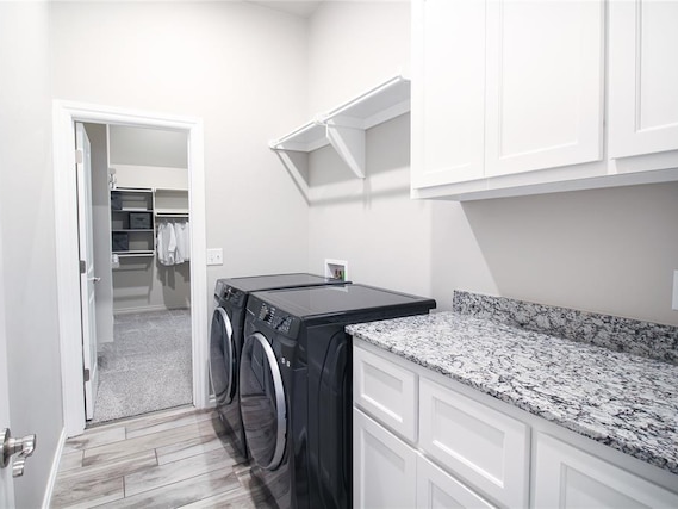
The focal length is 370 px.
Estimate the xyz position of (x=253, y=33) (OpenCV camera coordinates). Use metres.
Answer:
(-0.62, -1.58, 2.61)

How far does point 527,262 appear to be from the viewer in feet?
4.56

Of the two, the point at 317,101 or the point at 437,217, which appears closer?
the point at 437,217

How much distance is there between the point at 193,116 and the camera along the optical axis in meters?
2.43

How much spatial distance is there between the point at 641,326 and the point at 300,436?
3.69 ft

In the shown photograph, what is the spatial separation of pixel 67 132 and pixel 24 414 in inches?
61.2

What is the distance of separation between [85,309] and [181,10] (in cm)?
202

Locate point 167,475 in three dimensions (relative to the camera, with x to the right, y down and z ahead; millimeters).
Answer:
(-887, 1138, 1861)

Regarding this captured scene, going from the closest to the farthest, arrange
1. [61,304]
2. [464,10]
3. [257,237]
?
[464,10], [61,304], [257,237]

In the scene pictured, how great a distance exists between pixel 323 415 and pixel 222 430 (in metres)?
1.26

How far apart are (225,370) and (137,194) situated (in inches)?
183

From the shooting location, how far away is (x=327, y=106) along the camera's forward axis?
8.52 feet

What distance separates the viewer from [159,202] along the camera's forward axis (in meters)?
5.79

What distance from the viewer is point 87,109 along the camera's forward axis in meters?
2.10

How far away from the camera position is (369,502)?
1.29m

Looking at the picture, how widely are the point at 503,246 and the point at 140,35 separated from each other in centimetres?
244

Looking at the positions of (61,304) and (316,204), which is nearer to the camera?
(61,304)

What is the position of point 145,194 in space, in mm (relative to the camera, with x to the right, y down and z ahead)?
(-3024, -931, 5629)

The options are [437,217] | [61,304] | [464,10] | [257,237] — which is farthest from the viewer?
[257,237]

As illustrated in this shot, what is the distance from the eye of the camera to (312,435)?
4.35 feet

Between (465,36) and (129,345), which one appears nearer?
(465,36)

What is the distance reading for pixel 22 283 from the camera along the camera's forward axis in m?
1.35

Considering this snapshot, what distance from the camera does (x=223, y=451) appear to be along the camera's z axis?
81.6 inches
